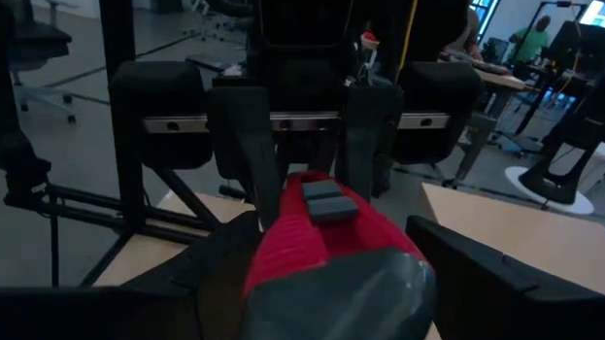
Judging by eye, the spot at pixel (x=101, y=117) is 8.6 feet from the camera.
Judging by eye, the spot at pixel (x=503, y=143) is 12.5 feet from the camera.
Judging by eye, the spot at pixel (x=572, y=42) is 12.1 feet from the camera.
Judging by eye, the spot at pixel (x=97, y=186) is 6.3 feet from the camera.
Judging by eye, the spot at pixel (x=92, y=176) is 6.5 feet from the camera.
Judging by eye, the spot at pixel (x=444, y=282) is 0.3 feet from the camera.
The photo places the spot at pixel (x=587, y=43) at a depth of 11.5 feet.
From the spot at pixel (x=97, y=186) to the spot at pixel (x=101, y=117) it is 3.3 feet.
